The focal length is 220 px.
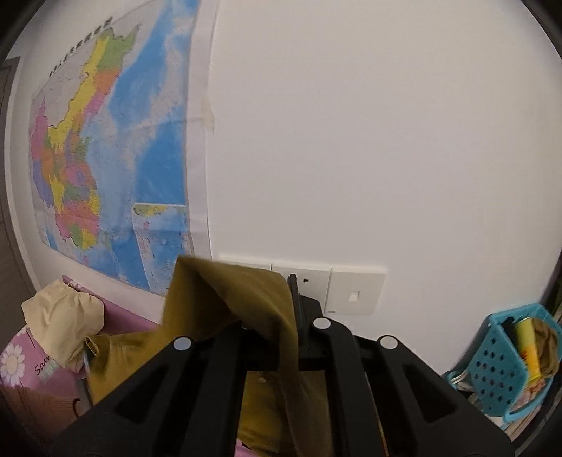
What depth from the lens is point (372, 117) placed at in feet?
0.820

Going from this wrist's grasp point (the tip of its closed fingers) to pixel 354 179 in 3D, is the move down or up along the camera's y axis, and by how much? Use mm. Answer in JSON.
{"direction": "up", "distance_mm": 105}

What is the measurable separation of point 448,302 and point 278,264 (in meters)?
0.356

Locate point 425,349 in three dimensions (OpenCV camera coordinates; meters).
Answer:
(0.345, 0.291, 0.379)

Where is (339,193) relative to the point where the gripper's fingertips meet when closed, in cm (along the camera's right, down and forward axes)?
(7.9, -8.6, 16.6)

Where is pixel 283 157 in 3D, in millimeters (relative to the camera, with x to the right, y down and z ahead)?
(2, -98, 288)

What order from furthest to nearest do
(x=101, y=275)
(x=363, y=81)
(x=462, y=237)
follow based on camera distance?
(x=101, y=275)
(x=462, y=237)
(x=363, y=81)

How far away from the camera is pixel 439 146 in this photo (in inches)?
9.59

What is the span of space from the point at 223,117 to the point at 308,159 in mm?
138

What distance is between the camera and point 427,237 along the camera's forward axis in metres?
0.293

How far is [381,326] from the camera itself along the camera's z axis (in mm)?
366

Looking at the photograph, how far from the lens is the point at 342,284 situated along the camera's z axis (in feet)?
1.130

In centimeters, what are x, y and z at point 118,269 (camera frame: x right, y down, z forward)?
(-40.8, 10.1, 42.6)

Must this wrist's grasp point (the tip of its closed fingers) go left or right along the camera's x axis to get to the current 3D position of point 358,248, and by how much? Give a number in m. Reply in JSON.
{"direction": "right", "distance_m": 0.115}

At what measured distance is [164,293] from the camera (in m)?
0.420

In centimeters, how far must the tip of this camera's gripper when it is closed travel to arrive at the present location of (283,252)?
21.0

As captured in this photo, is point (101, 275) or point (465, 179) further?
point (101, 275)

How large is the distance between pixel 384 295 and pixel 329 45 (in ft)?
1.346

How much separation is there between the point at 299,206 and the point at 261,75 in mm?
201

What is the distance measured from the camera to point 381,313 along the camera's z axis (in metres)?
0.355

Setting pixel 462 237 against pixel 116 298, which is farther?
pixel 116 298

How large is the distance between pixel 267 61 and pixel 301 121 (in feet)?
0.350

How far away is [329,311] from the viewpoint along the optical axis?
369 millimetres

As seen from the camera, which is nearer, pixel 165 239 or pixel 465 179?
pixel 465 179

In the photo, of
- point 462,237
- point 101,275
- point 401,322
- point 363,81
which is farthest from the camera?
point 101,275

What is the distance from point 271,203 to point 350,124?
159 millimetres

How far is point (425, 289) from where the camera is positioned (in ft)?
1.067
